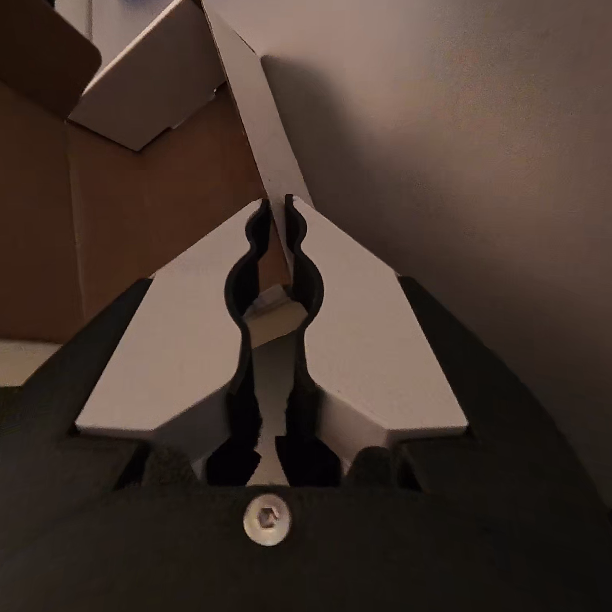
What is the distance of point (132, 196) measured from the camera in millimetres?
224

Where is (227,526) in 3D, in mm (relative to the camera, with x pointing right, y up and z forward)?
(-10, -26, 55)

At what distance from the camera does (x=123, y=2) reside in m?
0.346

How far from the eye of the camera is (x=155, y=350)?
0.078 m

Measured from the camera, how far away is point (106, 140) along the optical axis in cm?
21.9

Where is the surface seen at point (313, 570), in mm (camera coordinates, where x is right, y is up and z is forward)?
(0, -29, 52)

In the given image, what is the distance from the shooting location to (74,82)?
180mm

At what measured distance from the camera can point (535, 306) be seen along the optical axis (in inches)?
4.99

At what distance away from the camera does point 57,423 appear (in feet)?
0.220

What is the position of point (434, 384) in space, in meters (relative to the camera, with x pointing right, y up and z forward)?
(0.022, -0.012, 0.076)

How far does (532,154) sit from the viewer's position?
0.122 metres

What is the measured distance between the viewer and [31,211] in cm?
17.4

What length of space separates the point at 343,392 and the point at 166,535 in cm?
3.3
